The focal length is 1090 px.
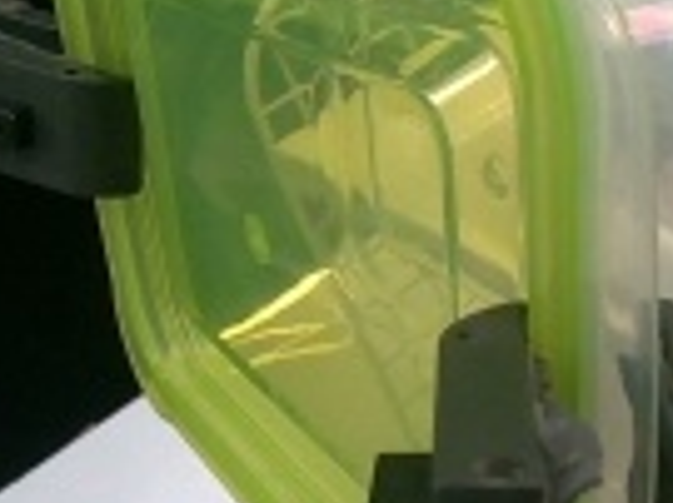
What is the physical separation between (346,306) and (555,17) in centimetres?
10.6

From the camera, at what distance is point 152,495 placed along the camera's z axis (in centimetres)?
58.5

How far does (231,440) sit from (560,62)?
14.3cm

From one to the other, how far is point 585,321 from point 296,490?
122 mm

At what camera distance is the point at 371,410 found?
7.50 inches

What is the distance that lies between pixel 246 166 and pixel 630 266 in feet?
0.385

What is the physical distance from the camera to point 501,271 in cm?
15.4

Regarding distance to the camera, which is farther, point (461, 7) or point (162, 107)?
point (162, 107)

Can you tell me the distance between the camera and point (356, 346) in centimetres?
19.0

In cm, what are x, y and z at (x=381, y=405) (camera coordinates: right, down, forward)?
(0.8, 2.7, 18.8)

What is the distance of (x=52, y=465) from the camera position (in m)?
0.636

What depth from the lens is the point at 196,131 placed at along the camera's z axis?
20.7 centimetres

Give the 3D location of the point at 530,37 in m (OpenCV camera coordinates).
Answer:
(0.017, -0.018, 0.091)

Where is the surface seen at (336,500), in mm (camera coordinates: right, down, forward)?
(0, 46, 197)

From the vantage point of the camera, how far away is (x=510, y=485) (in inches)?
2.87

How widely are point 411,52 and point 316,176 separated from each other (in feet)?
0.117

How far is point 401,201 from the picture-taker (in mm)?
172

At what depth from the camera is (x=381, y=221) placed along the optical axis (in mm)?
177

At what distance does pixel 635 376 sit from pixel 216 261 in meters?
0.136
